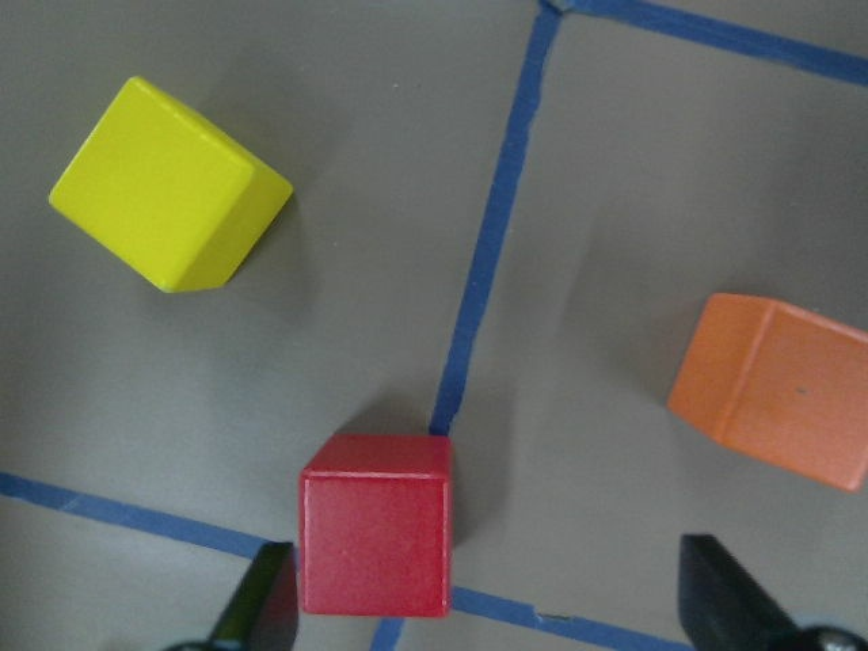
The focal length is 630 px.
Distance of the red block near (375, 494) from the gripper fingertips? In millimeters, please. Roughly 53 millimeters.
